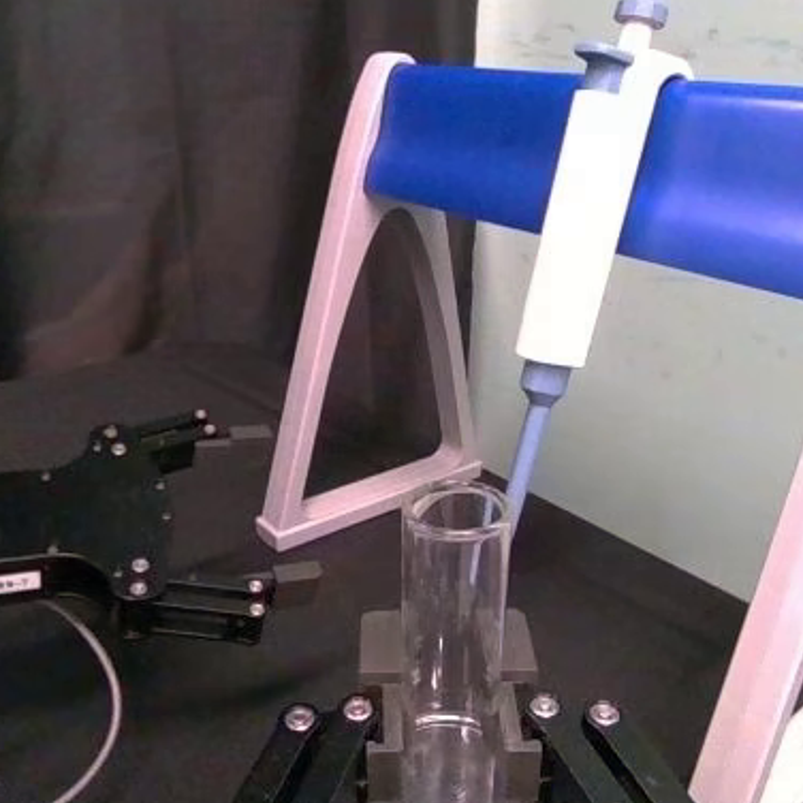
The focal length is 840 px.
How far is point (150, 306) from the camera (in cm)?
78.5
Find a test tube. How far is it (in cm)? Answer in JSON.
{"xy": [477, 532], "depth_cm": 13.6}
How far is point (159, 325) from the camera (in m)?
0.799
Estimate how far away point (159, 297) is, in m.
0.788
